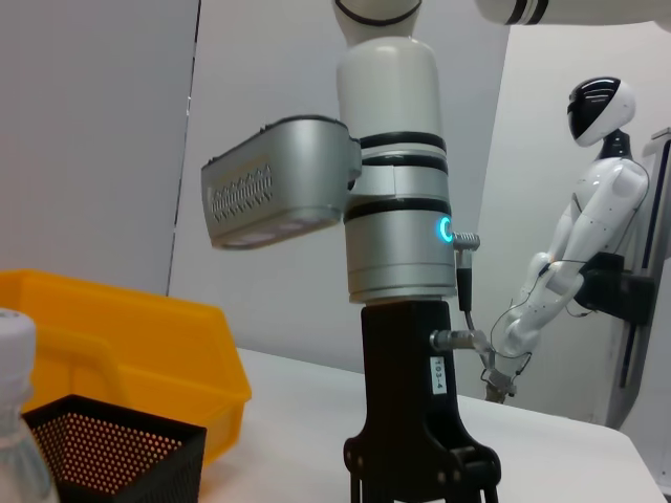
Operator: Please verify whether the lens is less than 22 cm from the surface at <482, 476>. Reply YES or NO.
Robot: NO
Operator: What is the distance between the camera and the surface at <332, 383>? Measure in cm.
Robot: Around 74.2 cm
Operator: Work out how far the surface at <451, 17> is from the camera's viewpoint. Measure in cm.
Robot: Around 78.9 cm
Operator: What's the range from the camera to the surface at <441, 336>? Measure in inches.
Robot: Around 12.9 in
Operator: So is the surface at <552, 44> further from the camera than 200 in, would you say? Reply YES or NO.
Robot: NO
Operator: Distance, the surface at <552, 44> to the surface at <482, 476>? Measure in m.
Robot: Around 2.378 m
